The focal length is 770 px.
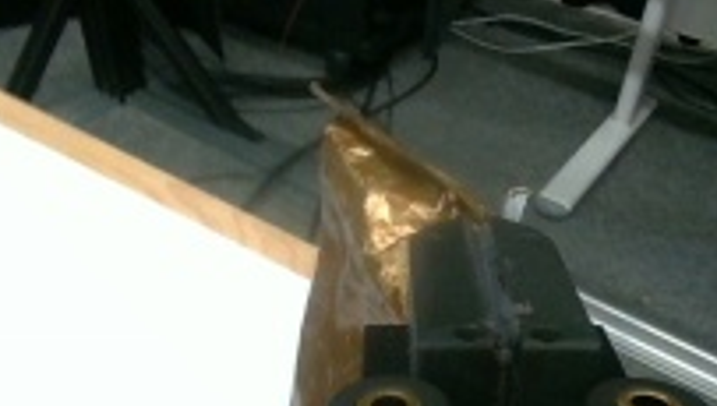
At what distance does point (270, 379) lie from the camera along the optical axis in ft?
1.266

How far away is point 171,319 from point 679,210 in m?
1.330

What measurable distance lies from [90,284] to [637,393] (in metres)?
0.403

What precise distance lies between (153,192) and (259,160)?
108.8 centimetres

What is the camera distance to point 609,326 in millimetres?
1257

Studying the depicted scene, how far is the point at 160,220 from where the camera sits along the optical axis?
0.475m

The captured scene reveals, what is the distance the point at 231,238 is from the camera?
47.5cm

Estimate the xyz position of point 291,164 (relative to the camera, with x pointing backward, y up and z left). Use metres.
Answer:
(-1.590, 0.077, 0.135)

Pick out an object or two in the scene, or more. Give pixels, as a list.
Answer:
- crinkled gold snack bag (358,227)

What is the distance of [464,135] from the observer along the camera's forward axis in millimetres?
1690

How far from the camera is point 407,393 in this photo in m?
0.074

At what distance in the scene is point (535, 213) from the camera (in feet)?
4.898

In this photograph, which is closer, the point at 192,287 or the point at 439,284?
the point at 439,284

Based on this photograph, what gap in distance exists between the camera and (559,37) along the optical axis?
6.649ft

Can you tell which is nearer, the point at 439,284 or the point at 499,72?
the point at 439,284

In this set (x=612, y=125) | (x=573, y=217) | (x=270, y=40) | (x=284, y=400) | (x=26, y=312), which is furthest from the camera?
(x=270, y=40)

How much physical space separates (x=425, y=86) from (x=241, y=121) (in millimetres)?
455

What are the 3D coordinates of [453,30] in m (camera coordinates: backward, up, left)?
(-2.036, 0.451, -0.253)
